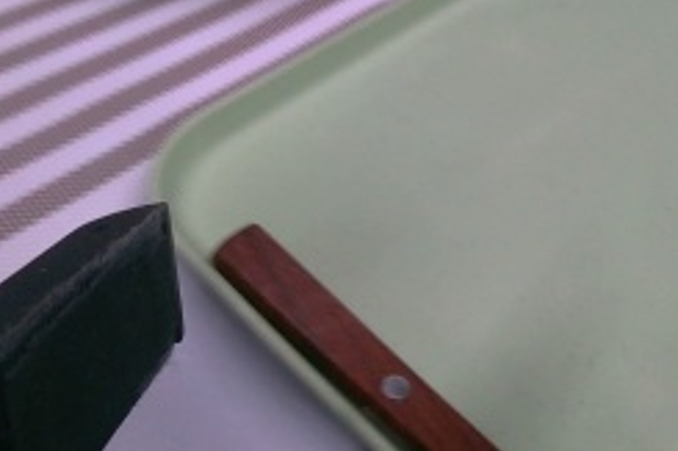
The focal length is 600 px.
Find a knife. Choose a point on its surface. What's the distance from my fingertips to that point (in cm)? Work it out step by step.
Where the fingertips would meet: pixel (472, 220), depth ≈ 11.2 cm
Knife: pixel (369, 374), depth ≈ 14.4 cm
Forward = object depth − fingertip depth = 14.4 − 11.2 = 3.2 cm
Right of the fingertips ≈ -2.2 cm
Down from the fingertips ≈ 3.9 cm
Total distance = √(forward² + right² + down²) = √(3.2² + (-2.2)² + 3.9²) = 5.5 cm
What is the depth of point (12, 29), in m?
0.23
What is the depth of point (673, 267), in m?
0.18
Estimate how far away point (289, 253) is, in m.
0.17
